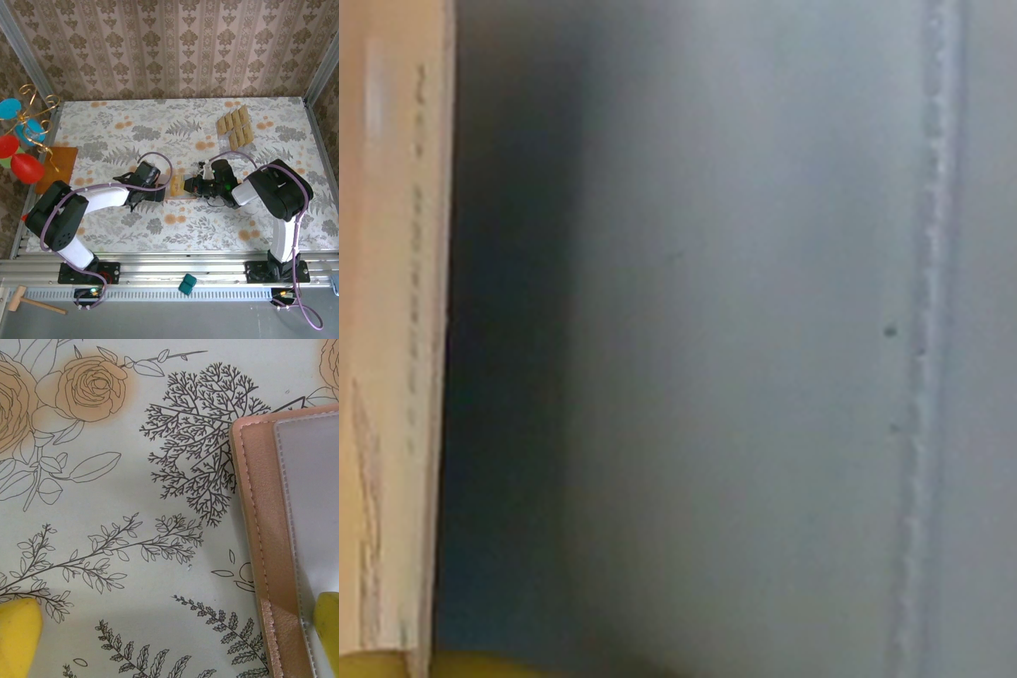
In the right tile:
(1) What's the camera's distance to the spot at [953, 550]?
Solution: around 7.6 cm
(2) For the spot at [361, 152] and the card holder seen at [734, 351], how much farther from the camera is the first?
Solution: around 2.9 cm
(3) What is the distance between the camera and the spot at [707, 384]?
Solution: around 8.9 cm
